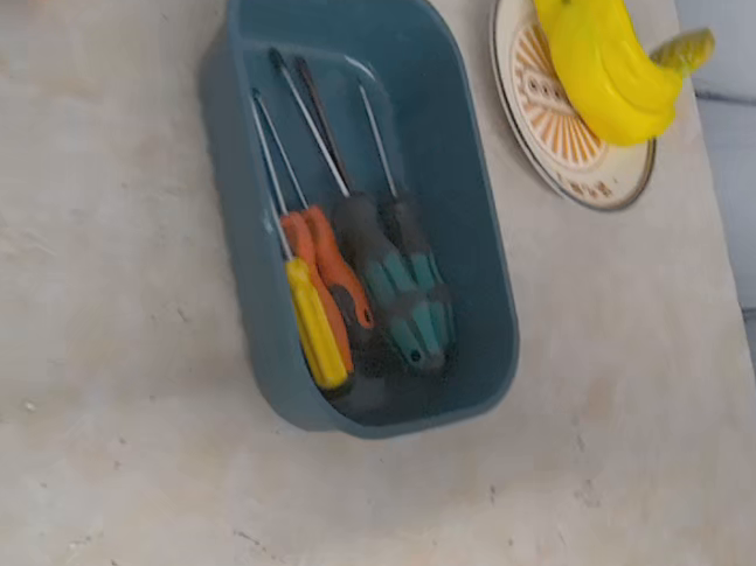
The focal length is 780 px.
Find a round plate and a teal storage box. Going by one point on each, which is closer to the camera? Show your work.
Round plate: pixel (596, 172), depth ≈ 63.6 cm
Teal storage box: pixel (354, 21), depth ≈ 47.5 cm
Comparison: 47.5 < 63.6
Answer: teal storage box
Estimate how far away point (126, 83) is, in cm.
41.5
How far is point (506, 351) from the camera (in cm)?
46.2
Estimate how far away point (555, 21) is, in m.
0.596
